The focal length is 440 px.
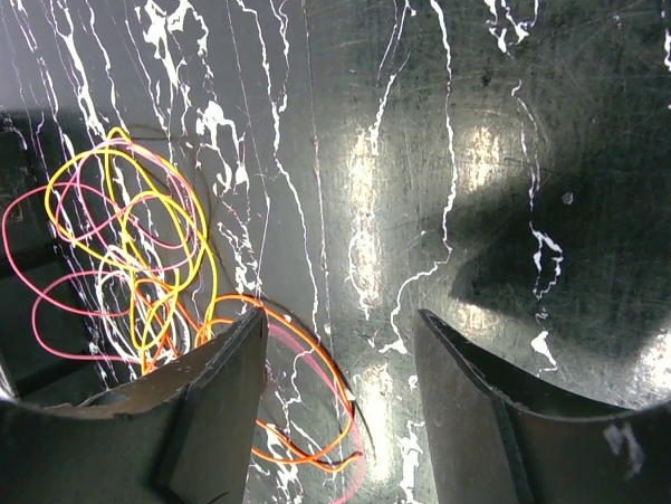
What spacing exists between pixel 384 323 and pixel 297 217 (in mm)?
59

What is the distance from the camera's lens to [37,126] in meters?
0.350

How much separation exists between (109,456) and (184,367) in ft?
0.145

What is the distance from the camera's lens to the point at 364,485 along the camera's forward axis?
0.753 feet

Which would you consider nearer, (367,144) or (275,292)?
(367,144)

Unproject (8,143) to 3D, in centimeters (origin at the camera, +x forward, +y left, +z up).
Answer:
(37.7, 27.9, 9.2)

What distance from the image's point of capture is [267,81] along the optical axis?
17.7 centimetres

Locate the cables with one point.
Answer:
(127, 246)

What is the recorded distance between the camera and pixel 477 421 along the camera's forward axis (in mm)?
77

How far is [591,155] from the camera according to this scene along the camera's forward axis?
112 mm

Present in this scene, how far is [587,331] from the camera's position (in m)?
0.128

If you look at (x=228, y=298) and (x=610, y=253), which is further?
(x=228, y=298)

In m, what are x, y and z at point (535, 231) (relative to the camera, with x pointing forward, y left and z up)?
(0.128, -0.059, 0.006)

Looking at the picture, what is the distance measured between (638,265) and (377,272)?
3.44 inches

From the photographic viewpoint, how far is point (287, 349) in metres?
0.231

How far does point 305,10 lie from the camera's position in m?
0.154

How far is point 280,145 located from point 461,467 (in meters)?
0.140

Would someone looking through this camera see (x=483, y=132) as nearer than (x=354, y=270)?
Yes
